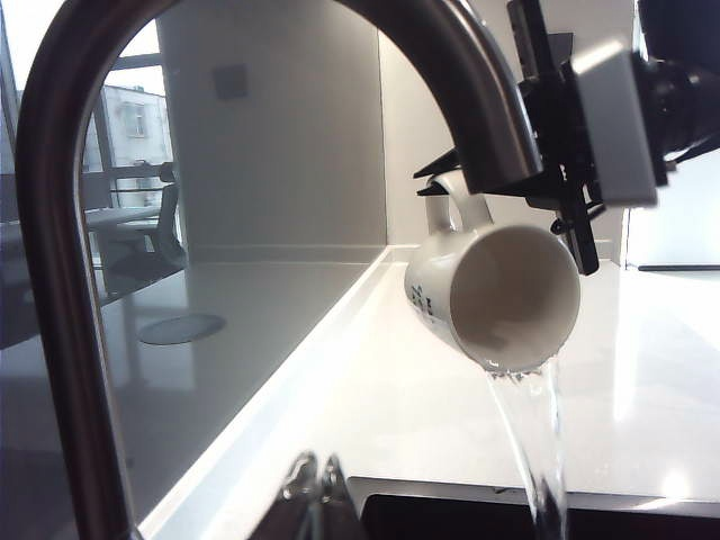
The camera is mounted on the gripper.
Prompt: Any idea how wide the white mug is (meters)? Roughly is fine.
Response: The estimated width of the white mug is 0.11 m.

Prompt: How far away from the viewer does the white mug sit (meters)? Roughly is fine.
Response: Looking through the camera, the white mug is about 0.33 m away.

